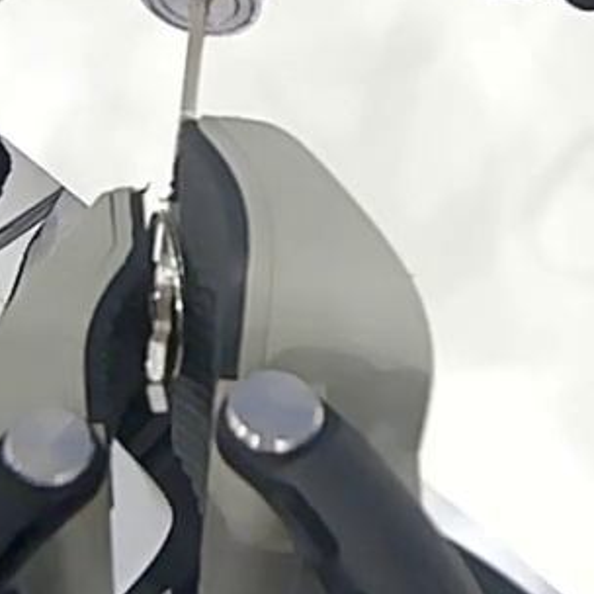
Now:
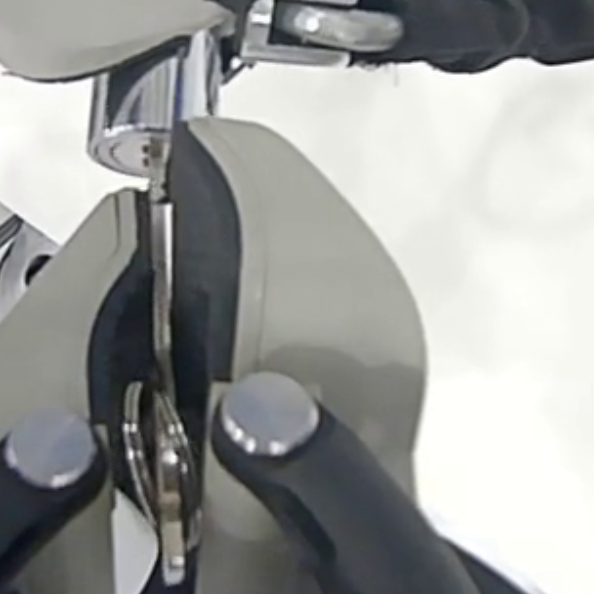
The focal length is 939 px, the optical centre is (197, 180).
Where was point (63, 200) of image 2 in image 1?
[105, 170]
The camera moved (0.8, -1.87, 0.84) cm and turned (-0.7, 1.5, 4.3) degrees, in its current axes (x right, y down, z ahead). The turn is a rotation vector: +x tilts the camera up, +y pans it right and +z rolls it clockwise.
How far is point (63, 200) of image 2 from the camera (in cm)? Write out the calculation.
Same point in image 1: (105, 170)
Lens distortion: small
Without the rotation = (105, 170) rotated by (0.7, -1.5, -4.3) degrees = (79, 166)
Parallax in y = 166 - 200 = -34 px
Pixels from centre = 166 - 180 = -14 px
Depth = (focal length * move down - pixels from centre * move ahead) / parallax = (939 * (-1.87) - (-14) * 0.84) / (-34) = (-1755.93 - (-11.76)) / (-34) = -1744.17 / (-34) = 51.3 cm
